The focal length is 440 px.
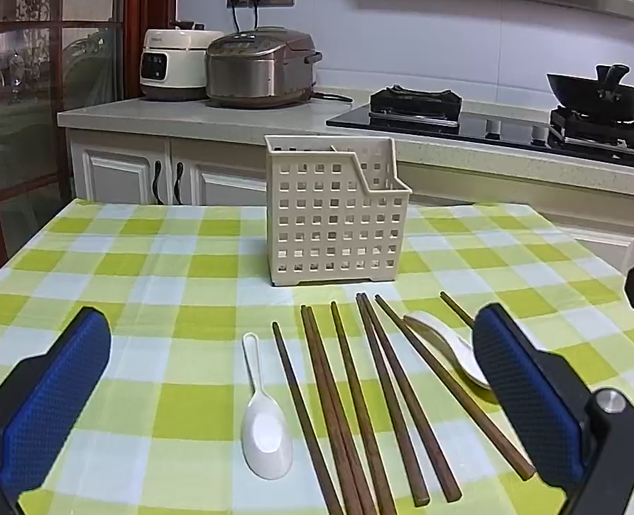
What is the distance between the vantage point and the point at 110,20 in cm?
129.5

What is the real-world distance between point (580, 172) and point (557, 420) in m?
0.758

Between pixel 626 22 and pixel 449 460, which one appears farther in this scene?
pixel 626 22

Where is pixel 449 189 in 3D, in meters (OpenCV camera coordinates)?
(0.248, -0.122, 0.788)

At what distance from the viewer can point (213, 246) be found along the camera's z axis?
1.795 ft

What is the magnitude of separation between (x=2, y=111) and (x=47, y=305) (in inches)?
38.13

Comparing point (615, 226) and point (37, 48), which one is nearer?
point (615, 226)

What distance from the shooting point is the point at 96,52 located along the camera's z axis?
1.288 metres

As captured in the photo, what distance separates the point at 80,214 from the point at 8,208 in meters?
0.735

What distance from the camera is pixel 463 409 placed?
0.314 metres

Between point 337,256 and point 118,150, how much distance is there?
81.4 centimetres

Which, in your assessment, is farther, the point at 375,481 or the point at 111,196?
the point at 111,196

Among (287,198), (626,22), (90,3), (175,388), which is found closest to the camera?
(175,388)

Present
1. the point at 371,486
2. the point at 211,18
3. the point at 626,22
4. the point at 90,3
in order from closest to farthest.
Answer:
1. the point at 371,486
2. the point at 626,22
3. the point at 90,3
4. the point at 211,18

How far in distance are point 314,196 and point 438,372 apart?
0.205m

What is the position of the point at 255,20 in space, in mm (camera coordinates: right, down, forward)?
(-207, -801, 1330)

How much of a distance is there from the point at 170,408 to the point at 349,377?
14.0 cm

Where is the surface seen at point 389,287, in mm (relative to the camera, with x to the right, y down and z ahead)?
(80, 34, 480)

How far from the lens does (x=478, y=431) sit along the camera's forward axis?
0.958 feet

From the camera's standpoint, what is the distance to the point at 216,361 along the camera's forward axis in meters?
0.354

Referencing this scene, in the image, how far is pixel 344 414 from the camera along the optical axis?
306mm

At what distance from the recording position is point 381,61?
4.144 feet

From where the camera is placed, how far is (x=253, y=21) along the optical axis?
4.369ft
